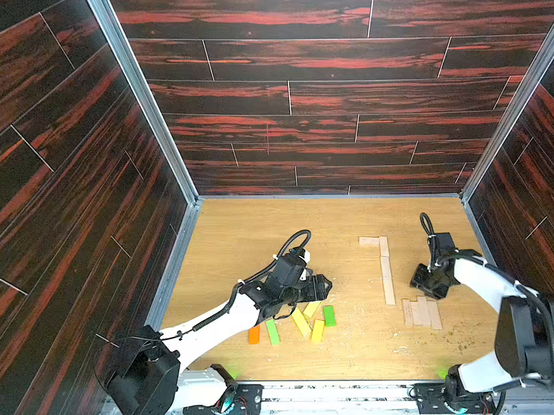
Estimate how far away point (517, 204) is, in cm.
93.4
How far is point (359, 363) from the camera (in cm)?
80.7
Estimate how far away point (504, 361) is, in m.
0.482
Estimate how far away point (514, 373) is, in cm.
46.1
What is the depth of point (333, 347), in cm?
83.6
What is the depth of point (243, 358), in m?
0.823
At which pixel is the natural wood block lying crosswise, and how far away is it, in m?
(370, 241), 1.067 m
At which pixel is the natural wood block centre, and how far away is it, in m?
(387, 274), 0.981 m
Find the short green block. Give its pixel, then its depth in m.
(329, 310), 0.900 m
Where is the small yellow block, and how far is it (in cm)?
(317, 333), 85.1 cm
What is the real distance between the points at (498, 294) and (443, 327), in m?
0.395
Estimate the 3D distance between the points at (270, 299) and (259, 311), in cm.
3.6
